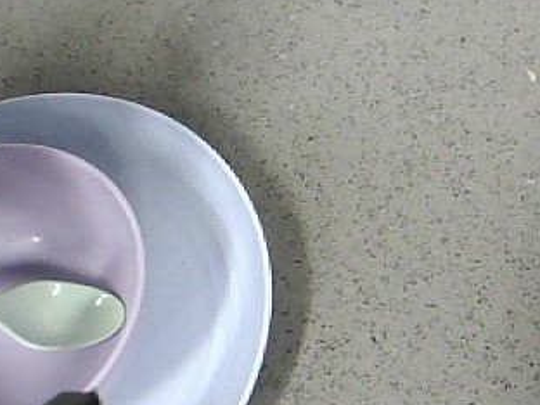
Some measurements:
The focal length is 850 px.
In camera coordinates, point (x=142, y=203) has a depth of 419 millimetres.
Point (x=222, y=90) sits 455 millimetres from the camera.
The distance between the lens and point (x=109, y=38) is 486 millimetres.
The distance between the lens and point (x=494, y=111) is 420 millimetres.
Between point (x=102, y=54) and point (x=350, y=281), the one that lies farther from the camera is point (x=102, y=54).
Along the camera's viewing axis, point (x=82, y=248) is 403 millimetres out.
